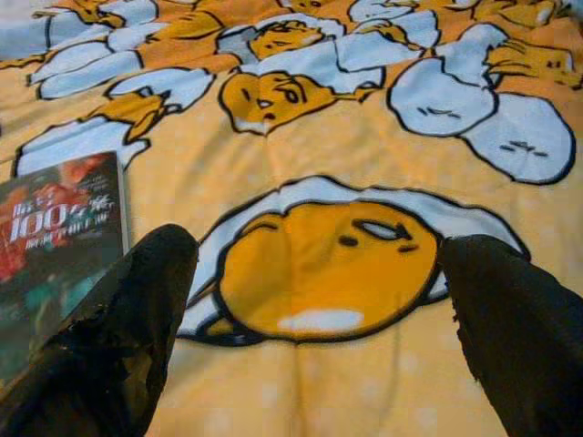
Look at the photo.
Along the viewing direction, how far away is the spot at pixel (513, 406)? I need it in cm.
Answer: It's roughly 7.2 cm from the lens.
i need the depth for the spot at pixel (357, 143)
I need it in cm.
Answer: Around 33.3 cm.
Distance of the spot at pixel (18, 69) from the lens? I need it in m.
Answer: 0.531 m.
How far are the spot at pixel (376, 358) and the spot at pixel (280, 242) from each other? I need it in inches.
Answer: Around 3.8 in.
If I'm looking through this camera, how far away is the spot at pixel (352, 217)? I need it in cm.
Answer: Its depth is about 26.7 cm.
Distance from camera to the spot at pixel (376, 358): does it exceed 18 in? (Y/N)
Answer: N
